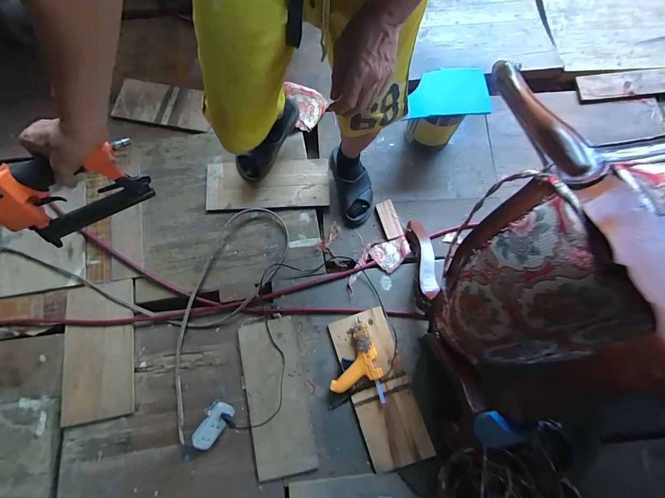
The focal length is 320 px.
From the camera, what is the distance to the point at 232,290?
0.994m

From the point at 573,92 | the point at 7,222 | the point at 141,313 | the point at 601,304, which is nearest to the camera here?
the point at 601,304

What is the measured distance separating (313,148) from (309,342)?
663 millimetres

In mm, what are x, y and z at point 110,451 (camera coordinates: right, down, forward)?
(-627, 574, 893)

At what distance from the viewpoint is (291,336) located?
3.131 ft

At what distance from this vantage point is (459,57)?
123.0 cm

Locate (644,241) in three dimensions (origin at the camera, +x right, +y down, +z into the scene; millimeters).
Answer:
(378, -9, 383)

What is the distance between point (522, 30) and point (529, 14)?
0.346ft

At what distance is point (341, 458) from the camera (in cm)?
87.3

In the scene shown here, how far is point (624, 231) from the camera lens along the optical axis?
40.3 cm

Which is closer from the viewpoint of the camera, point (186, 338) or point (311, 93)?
point (186, 338)

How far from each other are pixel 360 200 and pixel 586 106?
92.4 centimetres

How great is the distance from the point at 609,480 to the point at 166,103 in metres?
1.880

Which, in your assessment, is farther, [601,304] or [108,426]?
[108,426]

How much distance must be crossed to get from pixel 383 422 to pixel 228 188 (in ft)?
2.824

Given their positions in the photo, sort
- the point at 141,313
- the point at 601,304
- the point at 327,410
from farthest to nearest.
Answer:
the point at 141,313 → the point at 327,410 → the point at 601,304

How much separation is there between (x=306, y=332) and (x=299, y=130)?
0.686m

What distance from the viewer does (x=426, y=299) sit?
86.2cm

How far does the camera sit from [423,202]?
106.9cm

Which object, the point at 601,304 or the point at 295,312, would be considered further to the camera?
the point at 295,312

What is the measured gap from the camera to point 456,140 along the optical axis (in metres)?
1.140

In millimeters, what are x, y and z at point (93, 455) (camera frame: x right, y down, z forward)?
(-673, 584, 890)

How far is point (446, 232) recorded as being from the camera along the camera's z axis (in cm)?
104.8
